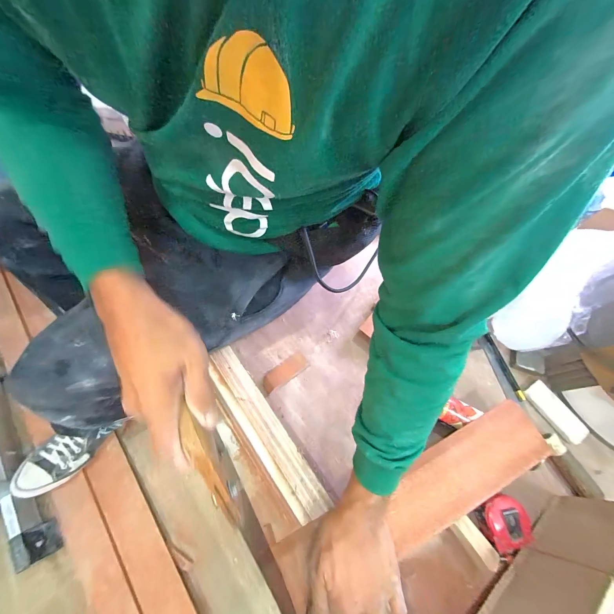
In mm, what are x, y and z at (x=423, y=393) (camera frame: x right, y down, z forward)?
(113, 84, 271)

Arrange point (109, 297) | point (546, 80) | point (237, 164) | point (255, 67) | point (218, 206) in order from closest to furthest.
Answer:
point (546, 80) → point (255, 67) → point (237, 164) → point (109, 297) → point (218, 206)

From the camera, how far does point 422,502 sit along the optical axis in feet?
1.23

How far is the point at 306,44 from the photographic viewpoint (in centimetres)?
12.5

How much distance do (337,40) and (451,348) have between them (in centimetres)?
22.4

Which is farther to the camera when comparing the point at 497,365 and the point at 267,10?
the point at 497,365

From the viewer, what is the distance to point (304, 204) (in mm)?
285

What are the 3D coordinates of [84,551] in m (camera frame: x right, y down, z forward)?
(-0.476, 0.523, 0.597)

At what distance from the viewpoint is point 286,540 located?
357mm

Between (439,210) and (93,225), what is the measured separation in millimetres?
308

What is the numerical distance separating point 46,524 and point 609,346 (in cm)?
118.7

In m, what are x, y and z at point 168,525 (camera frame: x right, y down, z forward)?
(-0.332, 0.524, 0.669)

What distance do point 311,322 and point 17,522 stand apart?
2.515 ft

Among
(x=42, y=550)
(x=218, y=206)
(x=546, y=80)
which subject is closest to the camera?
(x=546, y=80)

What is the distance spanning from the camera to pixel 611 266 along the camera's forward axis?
476 mm

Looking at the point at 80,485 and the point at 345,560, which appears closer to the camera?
the point at 345,560

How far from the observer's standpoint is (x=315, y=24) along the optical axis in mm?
120

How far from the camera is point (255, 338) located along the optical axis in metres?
0.52

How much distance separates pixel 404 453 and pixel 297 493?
181 millimetres

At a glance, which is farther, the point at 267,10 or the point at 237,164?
the point at 237,164

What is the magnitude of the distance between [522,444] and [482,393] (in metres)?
0.10

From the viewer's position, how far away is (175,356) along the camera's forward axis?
251mm

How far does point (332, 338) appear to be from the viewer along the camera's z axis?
20.58 inches
